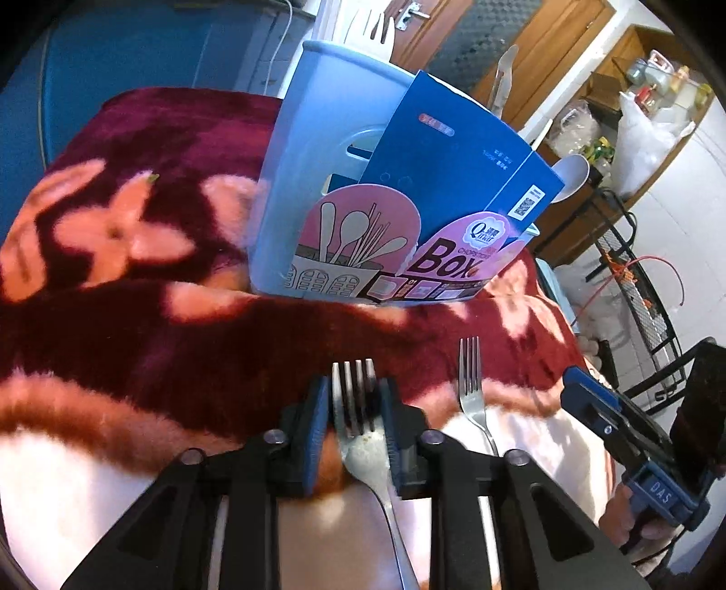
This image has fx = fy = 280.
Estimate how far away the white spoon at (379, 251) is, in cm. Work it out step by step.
Actual size ~ 2.6 cm
Edge pixels: (356, 263), (406, 238)
Size in pixels = sqrt((406 - 356)**2 + (263 - 238)**2) = 56 px
Depth = focal length * actual size / size in pixels = 280 * 2.6 / 56 = 13.0 cm
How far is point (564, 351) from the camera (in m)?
0.257
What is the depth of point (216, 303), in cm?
12.0
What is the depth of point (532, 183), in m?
0.111
